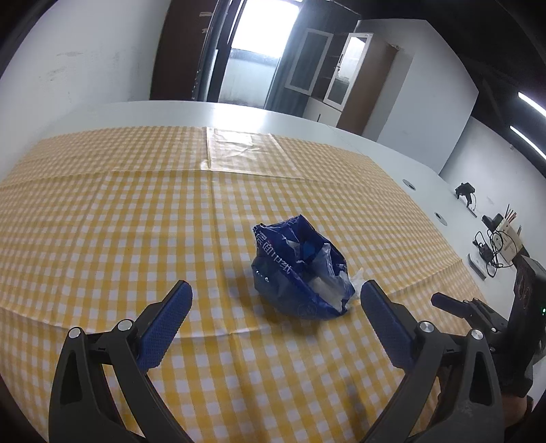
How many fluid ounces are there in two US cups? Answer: 16 fluid ounces
For a two-finger grasp, how wide is the crumpled blue plastic bag @ (x=300, y=269)? In m, please. Answer: 0.097
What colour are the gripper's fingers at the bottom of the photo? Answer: Black
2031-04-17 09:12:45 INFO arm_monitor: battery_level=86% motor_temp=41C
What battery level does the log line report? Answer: 86%
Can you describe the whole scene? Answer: A crumpled, shiny blue packet lies on a yellow and white checked cloth that covers much of a white table. Two black gripper fingers reach in from the bottom, and some dark equipment and cables sit at the right. Behind the table are pale walls, dark panels and a bright opening.
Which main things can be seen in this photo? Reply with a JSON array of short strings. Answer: ["crumpled bag", "checked cloth", "table", "gripper fingers", "cables", "ceiling lights"]
